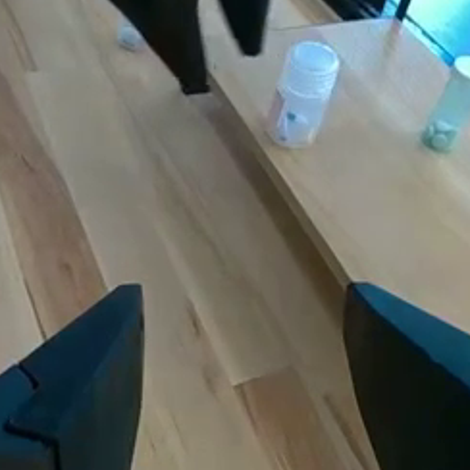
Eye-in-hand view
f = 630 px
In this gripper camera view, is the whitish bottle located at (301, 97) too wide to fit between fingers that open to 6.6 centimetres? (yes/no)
no
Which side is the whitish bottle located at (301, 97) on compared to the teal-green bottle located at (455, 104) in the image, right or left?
left
